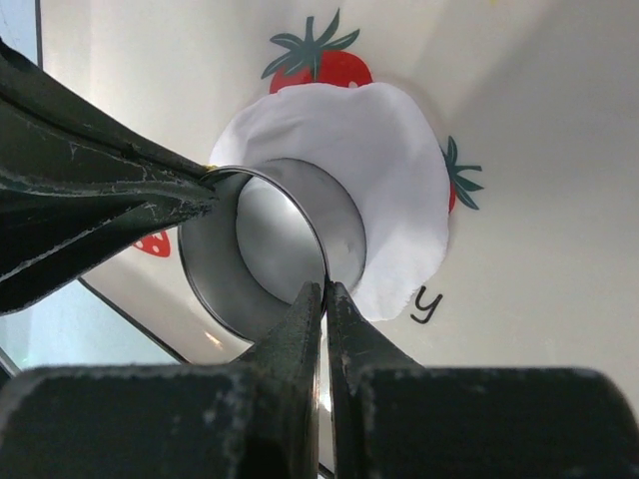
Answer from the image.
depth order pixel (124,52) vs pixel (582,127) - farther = pixel (124,52)
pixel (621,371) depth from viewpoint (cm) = 13
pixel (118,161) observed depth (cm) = 12
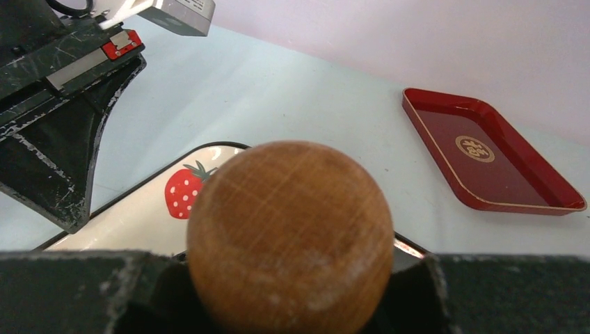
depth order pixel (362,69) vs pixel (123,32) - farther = pixel (362,69)
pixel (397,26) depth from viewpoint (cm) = 48
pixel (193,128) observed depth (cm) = 33
